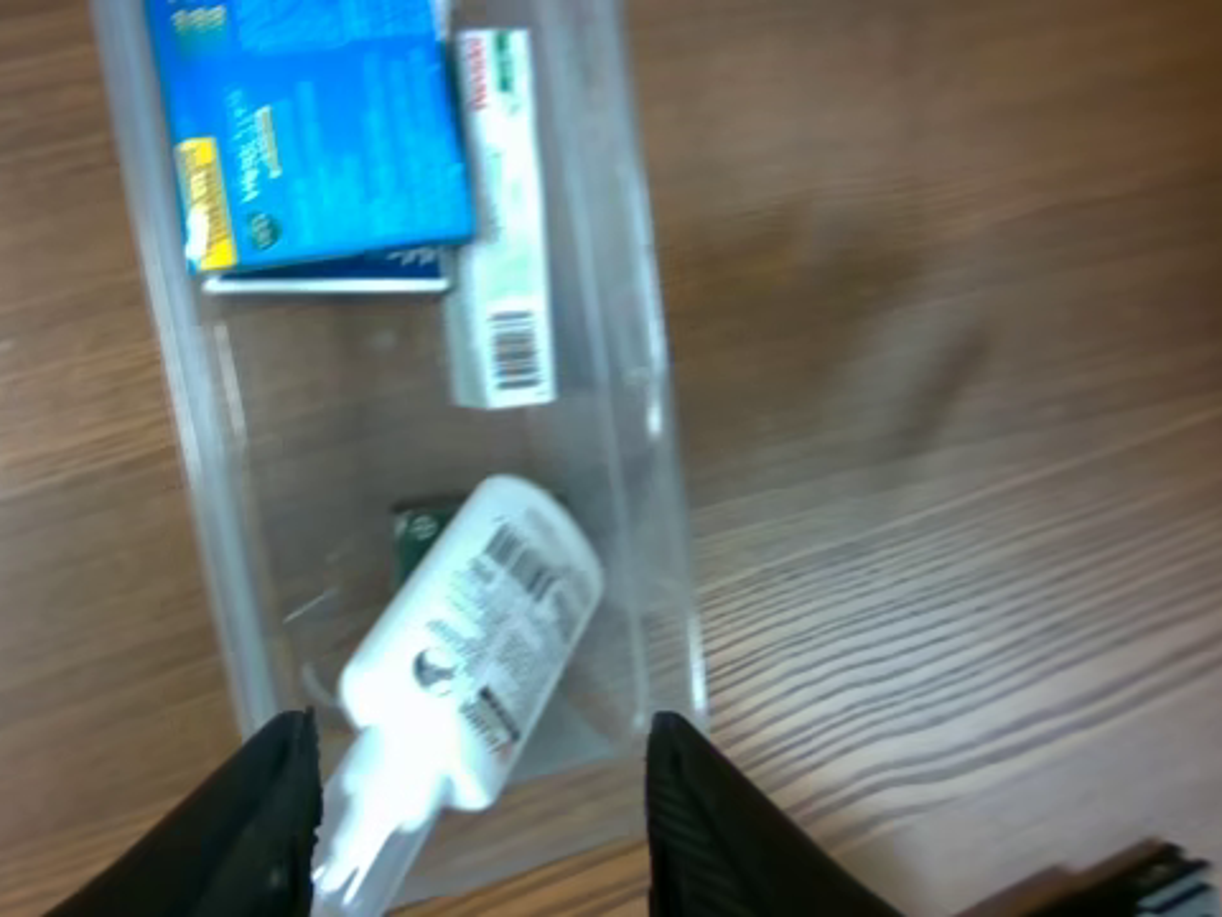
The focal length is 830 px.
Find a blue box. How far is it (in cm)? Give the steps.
Location: (309, 98)
Edges: (171, 138), (451, 102)
Span in pixels = √((451 − 171)² + (138 − 102)²) = 282 px
Physical span ≈ 7.7 cm
Depth = focal length × physical span ÷ span in pixels = 830 × 7.7 ÷ 282 = 22.7 cm
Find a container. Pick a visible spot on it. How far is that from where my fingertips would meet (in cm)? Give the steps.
Where the fingertips would meet: at (481, 754), depth ≈ 9.5 cm
Container: at (329, 434), depth ≈ 31.0 cm
Ahead = object depth − fingertip depth = 31.0 − 9.5 = 21.5 cm
Right of the fingertips ≈ -5.9 cm
Down from the fingertips ≈ -4.4 cm
Distance = √(ahead² + right² + down²) = √(21.5² + (-5.9)² + (-4.4)²) = 22.7 cm
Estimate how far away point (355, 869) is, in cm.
22.5
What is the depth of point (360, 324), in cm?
30.9
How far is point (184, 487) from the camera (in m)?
0.300
